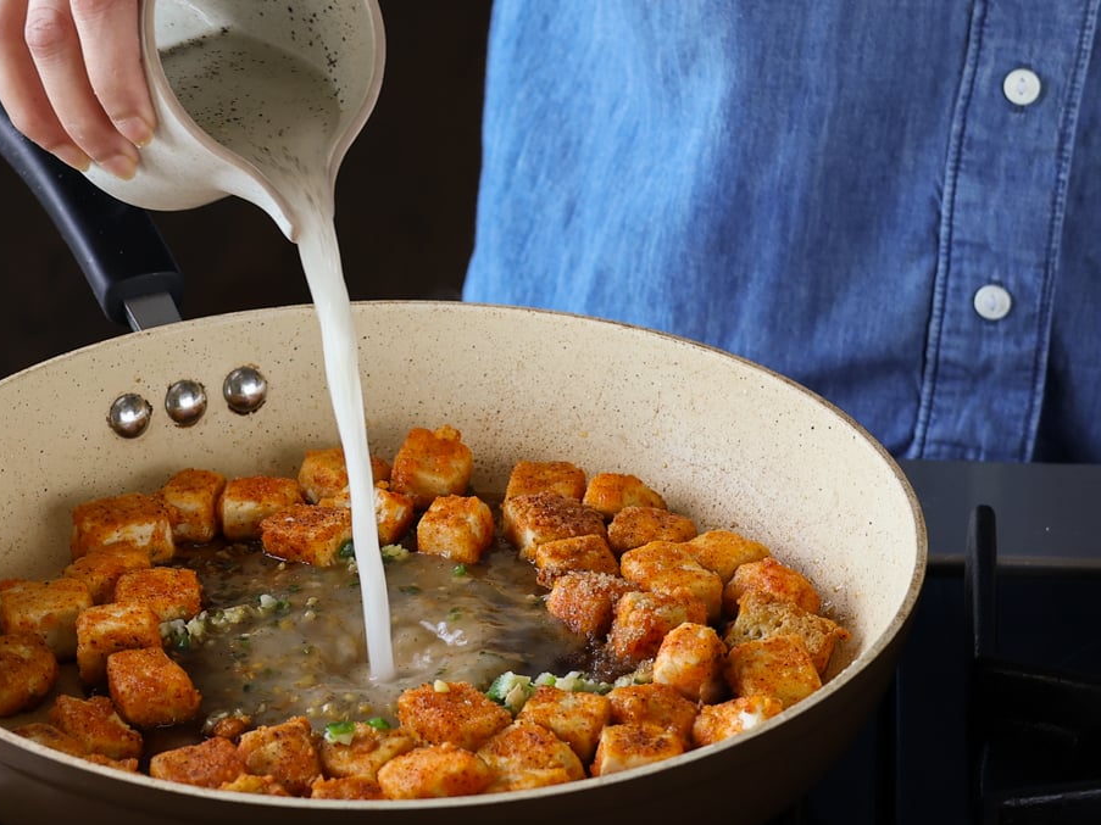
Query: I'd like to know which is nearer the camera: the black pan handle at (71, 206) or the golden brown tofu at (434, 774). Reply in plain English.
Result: Depth-wise, of the black pan handle at (71, 206) and the golden brown tofu at (434, 774), the nearer is the golden brown tofu.
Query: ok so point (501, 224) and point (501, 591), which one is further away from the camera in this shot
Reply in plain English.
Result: Comparing point (501, 591) and point (501, 224), the more distant object is point (501, 224).
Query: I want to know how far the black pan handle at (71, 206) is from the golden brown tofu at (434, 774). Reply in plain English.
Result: Taking depth into account, the black pan handle at (71, 206) and the golden brown tofu at (434, 774) are 250 millimetres apart.
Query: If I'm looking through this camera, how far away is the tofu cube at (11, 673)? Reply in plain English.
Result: The camera depth at the tofu cube at (11, 673) is 668 millimetres.
